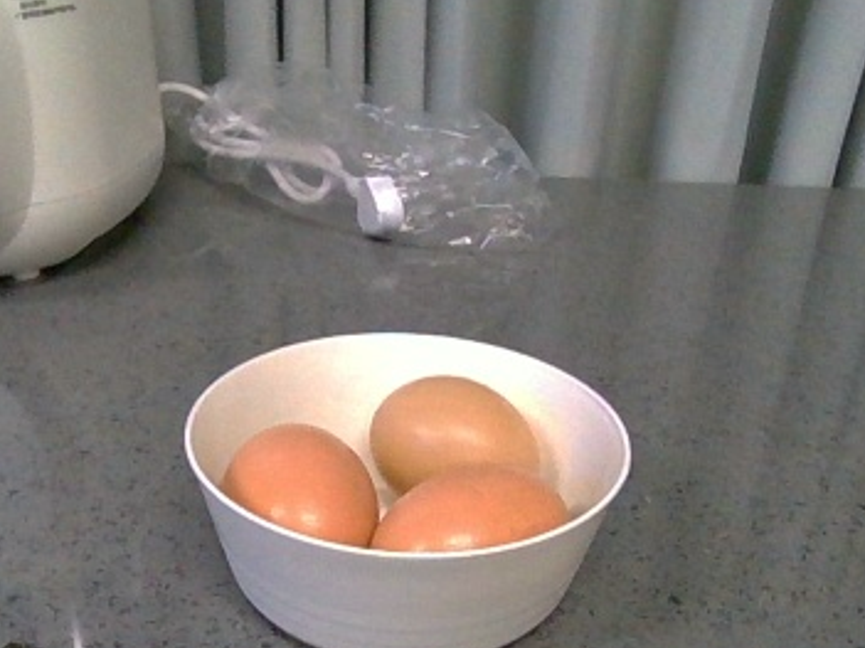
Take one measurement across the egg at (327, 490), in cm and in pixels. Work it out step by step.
True size ~ 4.3 cm
Edges: (240, 447), (379, 516)
Size in the image = sqrt((379 - 240)**2 + (516 - 447)**2) = 155 px
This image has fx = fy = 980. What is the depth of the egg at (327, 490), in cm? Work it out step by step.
Distance = focal length * true size / size in the image = 980 * 4.3 / 155 = 27.2 cm
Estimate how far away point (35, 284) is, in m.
0.479
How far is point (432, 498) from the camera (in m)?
0.246
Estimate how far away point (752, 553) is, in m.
0.300
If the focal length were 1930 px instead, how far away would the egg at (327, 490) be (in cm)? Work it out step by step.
Distance = focal length * true size / size in the image = 1930 * 4.3 / 155 = 53.5 cm
